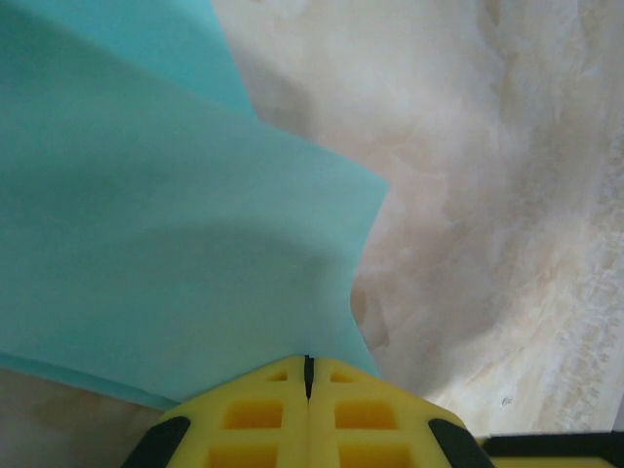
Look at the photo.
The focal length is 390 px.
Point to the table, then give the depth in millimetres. (506, 195), 147 millimeters
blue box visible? no
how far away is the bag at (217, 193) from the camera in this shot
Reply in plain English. I don't see any bag in this image.
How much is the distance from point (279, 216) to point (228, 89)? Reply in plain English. approx 27 millimeters
